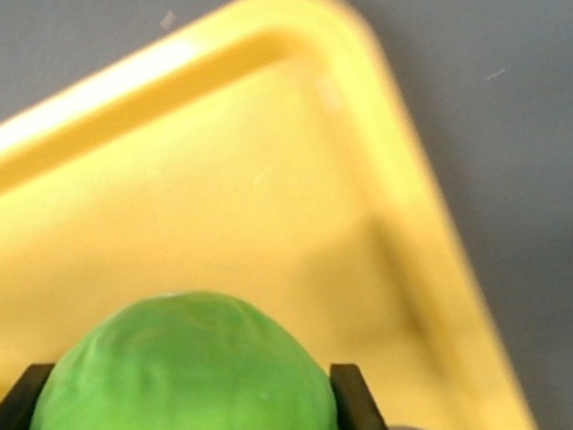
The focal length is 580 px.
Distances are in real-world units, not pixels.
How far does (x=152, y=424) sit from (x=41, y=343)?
8.10 inches

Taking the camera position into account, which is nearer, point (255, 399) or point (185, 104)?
point (255, 399)

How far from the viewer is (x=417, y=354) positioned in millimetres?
263

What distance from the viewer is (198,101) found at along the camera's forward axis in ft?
0.814

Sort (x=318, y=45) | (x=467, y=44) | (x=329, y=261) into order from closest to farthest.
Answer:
(x=318, y=45) → (x=467, y=44) → (x=329, y=261)

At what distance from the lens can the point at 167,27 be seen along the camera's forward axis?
0.244 meters

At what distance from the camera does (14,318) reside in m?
0.285

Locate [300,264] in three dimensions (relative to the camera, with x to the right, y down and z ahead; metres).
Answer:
(0.006, 0.022, 0.260)

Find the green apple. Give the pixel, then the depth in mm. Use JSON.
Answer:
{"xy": [186, 427], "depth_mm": 109}

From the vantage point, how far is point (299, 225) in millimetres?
255

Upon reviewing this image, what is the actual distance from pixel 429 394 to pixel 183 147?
154 mm

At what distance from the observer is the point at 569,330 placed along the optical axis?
25.6 cm

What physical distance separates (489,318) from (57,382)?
191mm

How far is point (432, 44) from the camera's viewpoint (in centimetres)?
23.5

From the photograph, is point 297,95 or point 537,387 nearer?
point 297,95

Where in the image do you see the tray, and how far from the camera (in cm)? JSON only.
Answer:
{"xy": [186, 173], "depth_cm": 25.6}

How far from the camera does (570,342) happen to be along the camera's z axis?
257mm

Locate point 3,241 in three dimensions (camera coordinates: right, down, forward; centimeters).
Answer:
(-14.1, 1.4, 27.6)

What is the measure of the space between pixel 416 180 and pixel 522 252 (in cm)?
6.4
